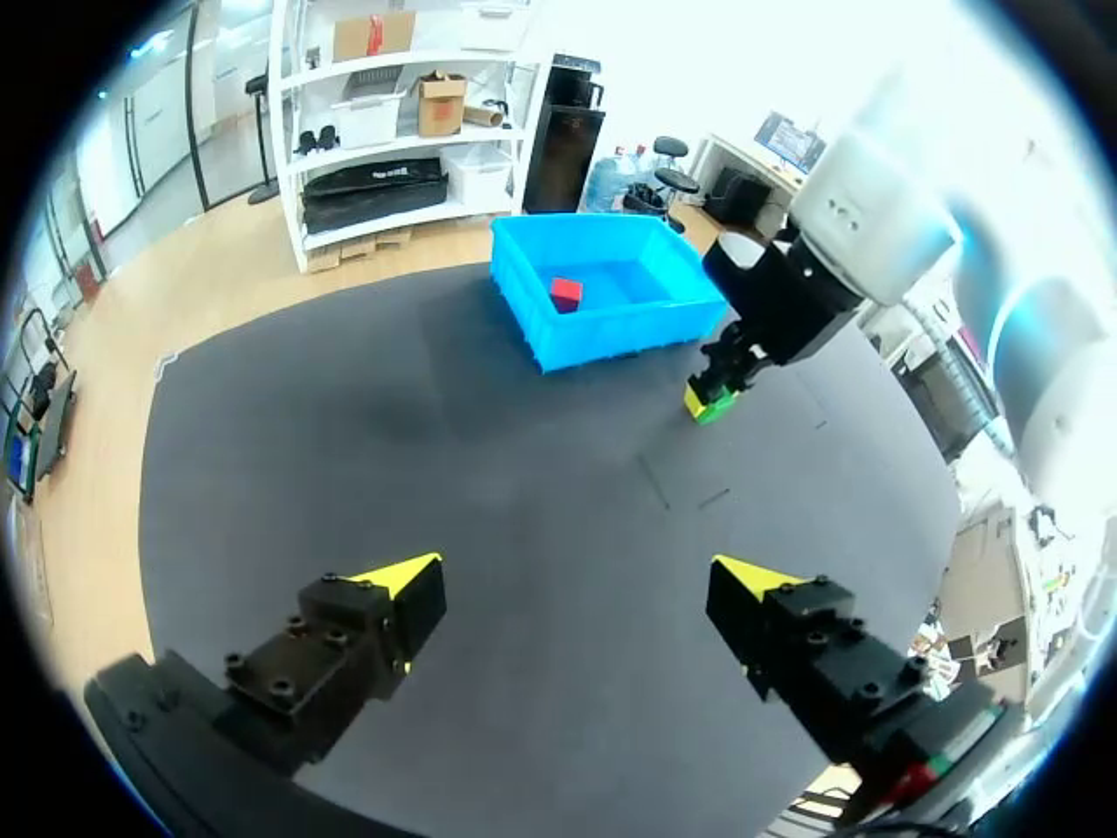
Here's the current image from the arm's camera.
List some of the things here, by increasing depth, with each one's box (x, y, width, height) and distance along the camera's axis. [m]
red cube: [550, 278, 33, 35], 0.342 m
blue plastic bin: [490, 215, 236, 157], 0.431 m
white metal shelf: [288, 124, 237, 51], 1.117 m
black bag: [304, 159, 145, 75], 1.231 m
cardboard box: [307, 244, 35, 28], 1.281 m
white plastic box: [440, 143, 73, 63], 1.361 m
white metal shelf: [304, 197, 209, 54], 1.459 m
water bottle: [586, 147, 49, 66], 1.752 m
black stool: [654, 168, 46, 66], 1.789 m
water bottle: [632, 143, 24, 42], 1.833 m

